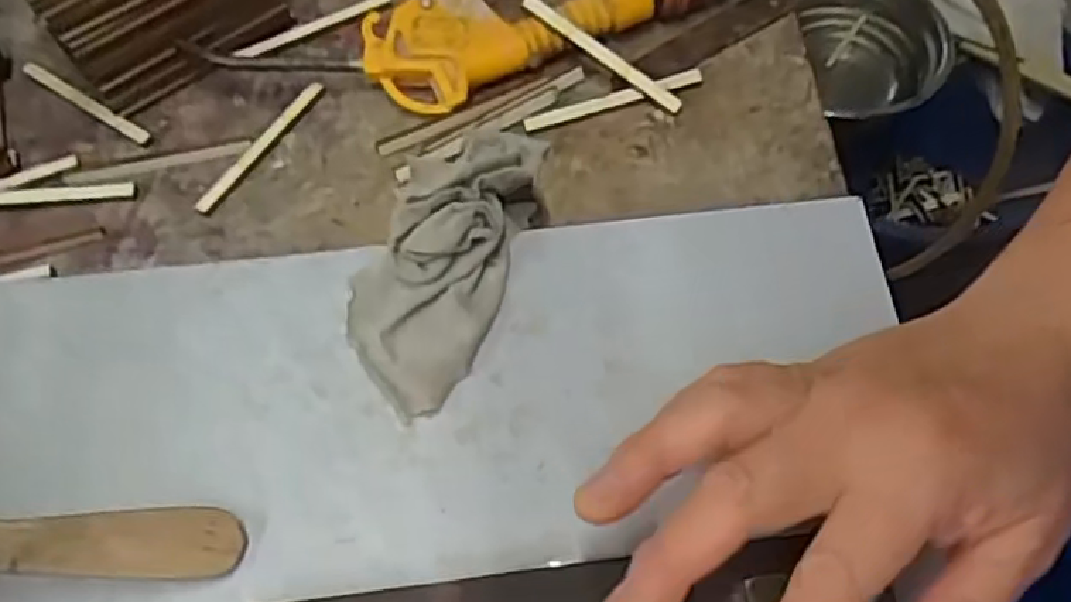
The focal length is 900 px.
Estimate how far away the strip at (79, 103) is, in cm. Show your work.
Endpoints: (23, 65), (150, 143)
Physical span ≈ 6.7 cm
Span in the image = √((150 − 23)² + (143 − 65)²) = 149 px
Depth = focal length × physical span ÷ span in the image = 900 × 6.7 ÷ 149 = 40.5 cm
